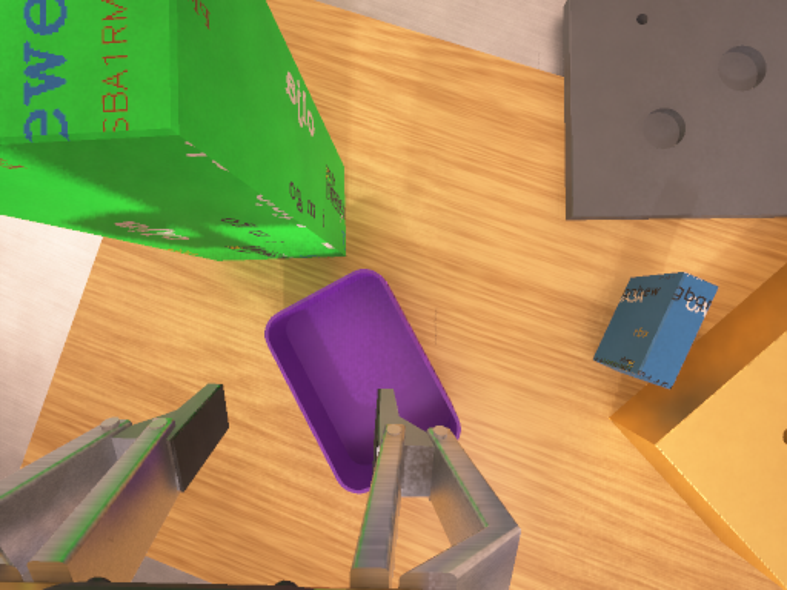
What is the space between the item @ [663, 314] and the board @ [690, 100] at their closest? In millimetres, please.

36 mm.

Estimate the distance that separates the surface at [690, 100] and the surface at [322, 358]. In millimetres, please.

268 mm.

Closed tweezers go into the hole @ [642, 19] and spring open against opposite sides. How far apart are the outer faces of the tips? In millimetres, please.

7 mm.

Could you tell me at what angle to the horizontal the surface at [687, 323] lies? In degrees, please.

0 degrees.

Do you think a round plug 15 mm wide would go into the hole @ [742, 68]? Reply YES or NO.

YES.

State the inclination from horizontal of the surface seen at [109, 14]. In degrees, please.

0 degrees.

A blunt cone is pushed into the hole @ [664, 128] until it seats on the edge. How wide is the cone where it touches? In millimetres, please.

24 mm.

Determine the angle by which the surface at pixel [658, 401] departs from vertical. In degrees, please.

0 degrees.

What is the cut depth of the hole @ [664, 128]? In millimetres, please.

4 mm.

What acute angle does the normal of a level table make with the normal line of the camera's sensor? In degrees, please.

3 degrees.

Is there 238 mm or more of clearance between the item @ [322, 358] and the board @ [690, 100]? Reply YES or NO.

NO.

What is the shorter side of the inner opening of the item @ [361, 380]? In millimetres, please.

70 mm.

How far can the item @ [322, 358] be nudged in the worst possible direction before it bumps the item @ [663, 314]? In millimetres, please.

89 mm.

